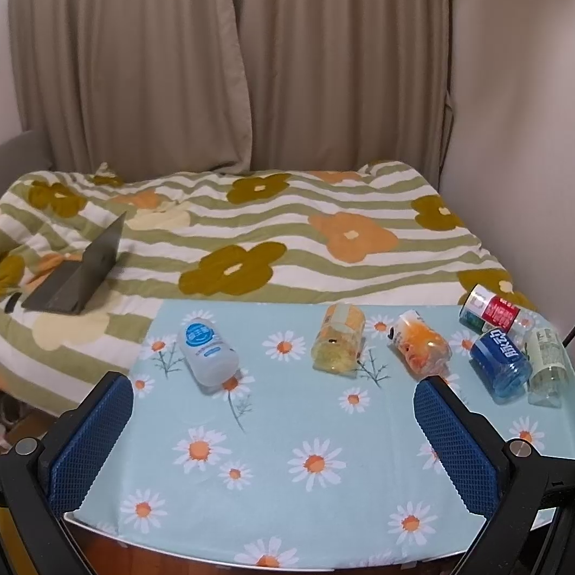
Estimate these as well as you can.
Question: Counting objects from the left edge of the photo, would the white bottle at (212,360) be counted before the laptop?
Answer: no

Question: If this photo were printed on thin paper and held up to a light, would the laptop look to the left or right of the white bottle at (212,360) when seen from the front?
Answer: left

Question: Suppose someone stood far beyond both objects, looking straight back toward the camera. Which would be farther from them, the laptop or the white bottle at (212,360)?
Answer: the white bottle

